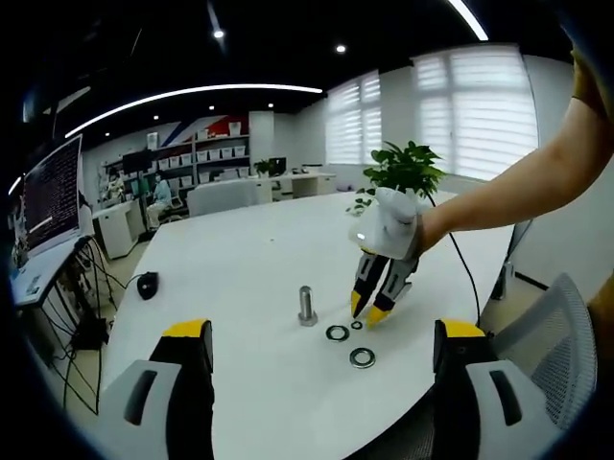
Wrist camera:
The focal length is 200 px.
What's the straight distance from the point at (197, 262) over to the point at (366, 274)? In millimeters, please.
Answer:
472 mm
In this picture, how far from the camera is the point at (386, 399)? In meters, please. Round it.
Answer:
0.17 m
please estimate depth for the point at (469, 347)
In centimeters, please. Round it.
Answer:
6 cm
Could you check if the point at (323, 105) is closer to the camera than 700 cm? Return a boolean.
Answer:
True
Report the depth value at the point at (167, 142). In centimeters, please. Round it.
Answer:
392 cm
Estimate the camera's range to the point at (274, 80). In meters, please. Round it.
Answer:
3.49 m
